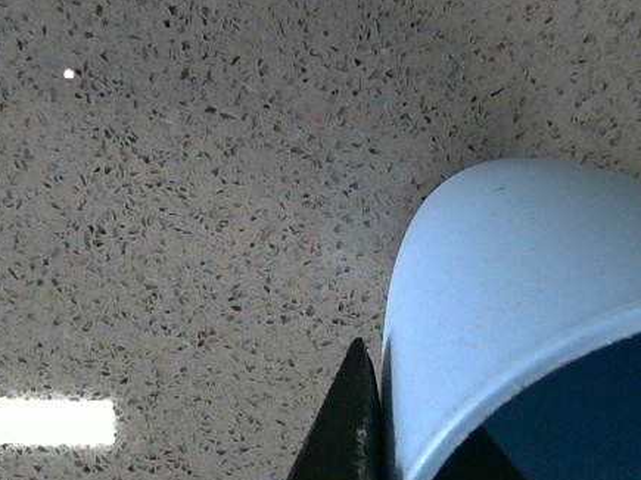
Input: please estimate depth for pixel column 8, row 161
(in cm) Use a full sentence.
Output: Relative to the camera, pixel column 8, row 161 sits at a depth of 17.3 cm.
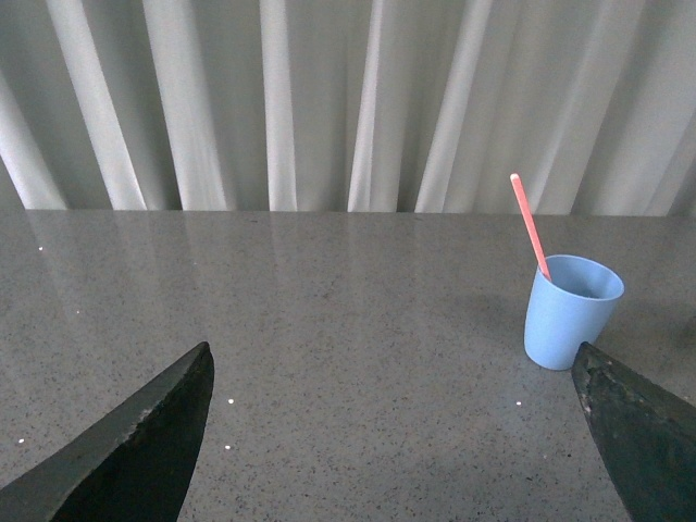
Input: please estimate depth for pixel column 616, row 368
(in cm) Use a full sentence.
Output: Relative to the camera, pixel column 616, row 368 sits at a depth of 8.8 cm.
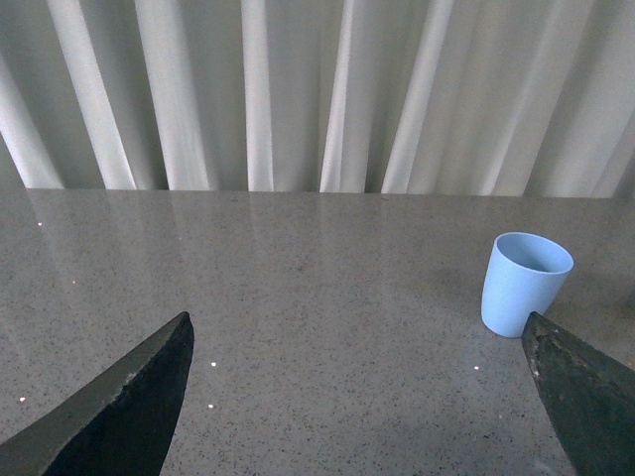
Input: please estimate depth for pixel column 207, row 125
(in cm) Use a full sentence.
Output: Relative to the camera, pixel column 207, row 125 sits at a depth of 68.2 cm.
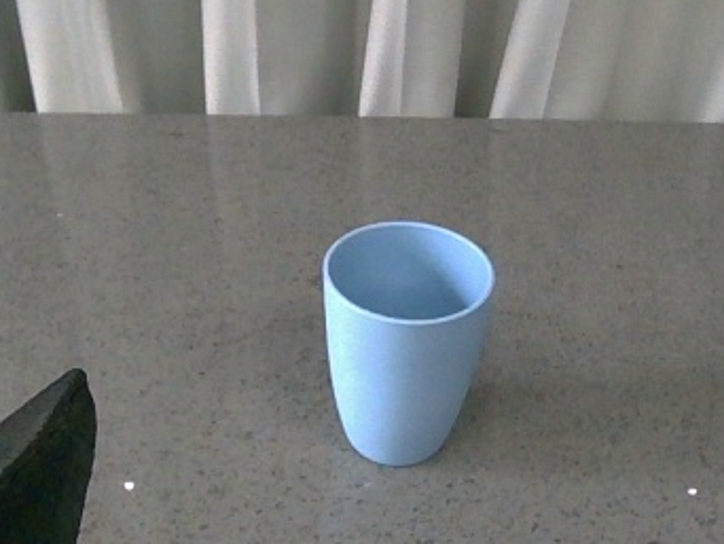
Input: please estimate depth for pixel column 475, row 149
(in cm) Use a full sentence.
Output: Relative to the camera, pixel column 475, row 149 sits at a depth of 70.3 cm.
